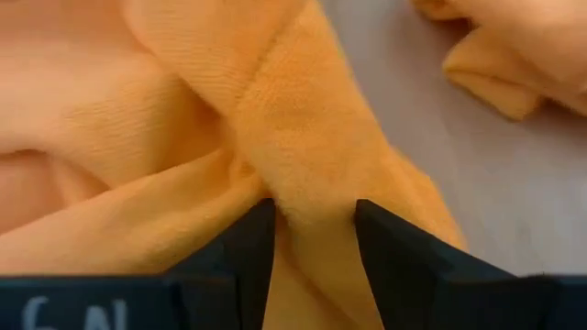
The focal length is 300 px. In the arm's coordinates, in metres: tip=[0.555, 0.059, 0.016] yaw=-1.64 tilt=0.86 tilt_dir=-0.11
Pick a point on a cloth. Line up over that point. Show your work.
Cloth: at (184, 111)
Going straight down, the gripper lands at: (323, 216)
Offset right in the picture ≈ -0.056 m
Offset up in the picture ≈ 0.042 m
Picture right, in the arm's axes = (cos(yaw), sin(yaw)) = (cos(-1.64), sin(-1.64)) = (-0.069, -0.998)
Picture up, in the arm's axes = (-sin(yaw), cos(yaw)) = (0.998, -0.069)
Move = offset right × picture right + offset up × picture up = -0.056 × (-0.069, -0.998) + 0.042 × (0.998, -0.069) = (0.046, 0.053) m
New position = tip + move = (0.555, 0.059) + (0.046, 0.053) = (0.601, 0.112) m
Length of the move = √(0.046² + 0.053²) = 0.070 m
Lined up to begin with (within 0.02 m)? 0.070 ≥ 0.02, so no
